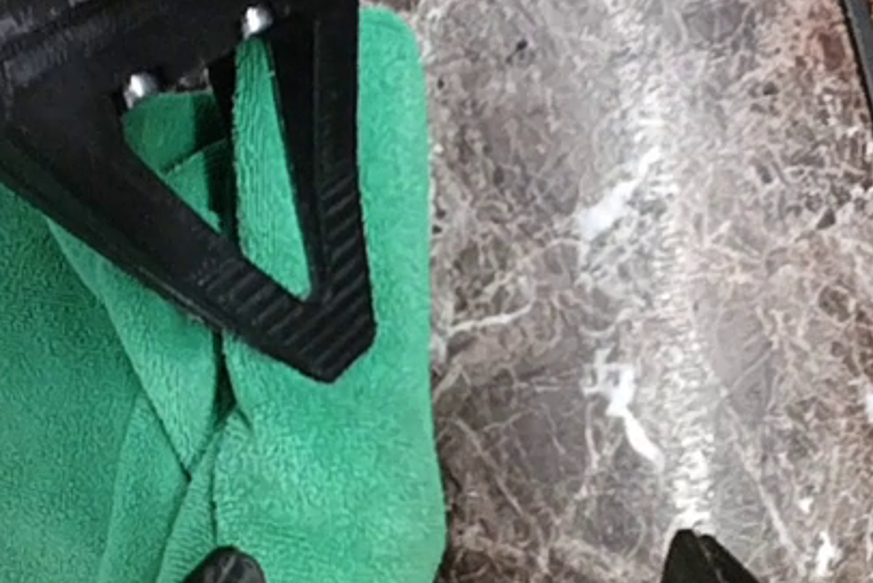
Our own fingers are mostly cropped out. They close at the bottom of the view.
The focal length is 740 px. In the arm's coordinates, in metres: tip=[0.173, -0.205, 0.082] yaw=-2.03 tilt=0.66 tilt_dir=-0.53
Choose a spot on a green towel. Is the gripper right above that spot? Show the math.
Green towel: at (16, 435)
Going straight down, the gripper lands at: (454, 522)
Error right in the picture ~ -0.101 m
Error up in the picture ~ 0.012 m
Picture right, in the arm's axes = (cos(yaw), sin(yaw)) = (cos(-2.03), sin(-2.03)) = (-0.443, -0.896)
Picture up, in the arm's axes = (-sin(yaw), cos(yaw)) = (0.896, -0.443)
Move = error right * picture right + error up * picture up = -0.101 * (-0.443, -0.896) + 0.012 * (0.896, -0.443) = (0.055, 0.085) m
New position = tip + move = (0.173, -0.205) + (0.055, 0.085) = (0.228, -0.120) m
Distance to move = sqrt(0.055**2 + 0.085**2) = 0.101 m
Lined up (within 0.02 m)? 0.101 >= 0.02, so no
